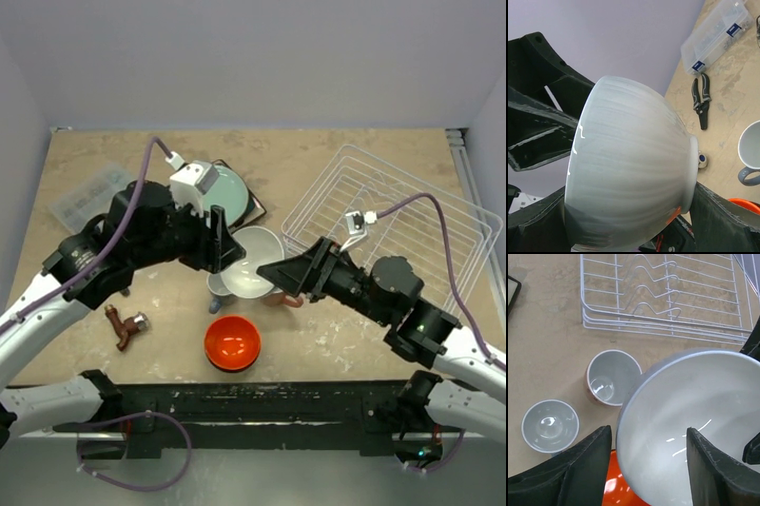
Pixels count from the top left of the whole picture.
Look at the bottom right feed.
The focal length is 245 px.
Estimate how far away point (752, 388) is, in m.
0.156
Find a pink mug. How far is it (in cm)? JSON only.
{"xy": [613, 377], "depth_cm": 42.7}
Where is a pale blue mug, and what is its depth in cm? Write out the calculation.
Location: (550, 425)
Edges: (550, 400), (550, 453)
Apparent size = 453 - 400 = 53 px
Physical size ≈ 6.8 cm
Distance = focal length * physical size / apparent size = 245 * 6.8 / 53 = 31.4 cm
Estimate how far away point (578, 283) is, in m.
0.452
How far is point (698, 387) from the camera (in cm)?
15.7
